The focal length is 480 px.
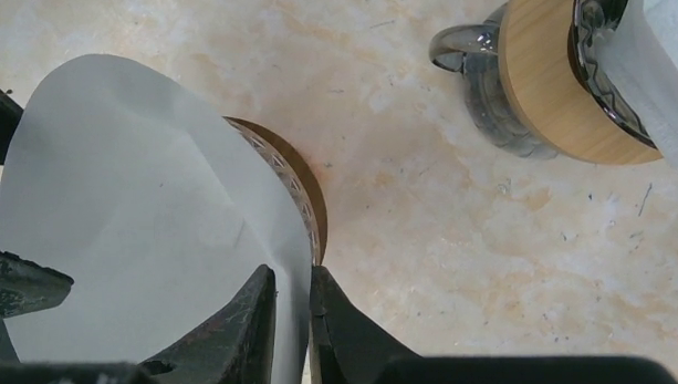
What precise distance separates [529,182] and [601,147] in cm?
11.1

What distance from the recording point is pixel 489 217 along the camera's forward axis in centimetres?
35.8

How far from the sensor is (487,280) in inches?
14.24

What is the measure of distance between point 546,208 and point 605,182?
0.148ft

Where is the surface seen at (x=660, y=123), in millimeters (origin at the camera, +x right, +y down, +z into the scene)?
(116, -25, 181)

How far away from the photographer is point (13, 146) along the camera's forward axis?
0.443ft

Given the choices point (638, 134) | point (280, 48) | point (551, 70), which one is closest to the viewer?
point (638, 134)

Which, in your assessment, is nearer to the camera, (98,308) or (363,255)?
(98,308)

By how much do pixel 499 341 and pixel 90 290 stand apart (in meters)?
0.303

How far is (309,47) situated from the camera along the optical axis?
1.130 feet

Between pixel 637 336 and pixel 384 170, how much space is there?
0.228m

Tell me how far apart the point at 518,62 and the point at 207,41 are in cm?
21.3

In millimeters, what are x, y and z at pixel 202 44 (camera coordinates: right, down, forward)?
(-99, -106, 343)

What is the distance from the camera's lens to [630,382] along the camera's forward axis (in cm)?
3.4

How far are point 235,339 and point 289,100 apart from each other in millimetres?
279

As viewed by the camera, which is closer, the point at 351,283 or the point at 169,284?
the point at 169,284

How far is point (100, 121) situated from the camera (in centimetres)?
14.1

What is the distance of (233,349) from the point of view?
0.263 ft

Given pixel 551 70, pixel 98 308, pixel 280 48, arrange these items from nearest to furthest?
1. pixel 98 308
2. pixel 551 70
3. pixel 280 48

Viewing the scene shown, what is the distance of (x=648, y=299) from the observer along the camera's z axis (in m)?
0.365

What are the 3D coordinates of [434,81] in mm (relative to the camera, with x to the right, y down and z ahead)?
(67, -79, 348)

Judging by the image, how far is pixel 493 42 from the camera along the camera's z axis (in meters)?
0.261
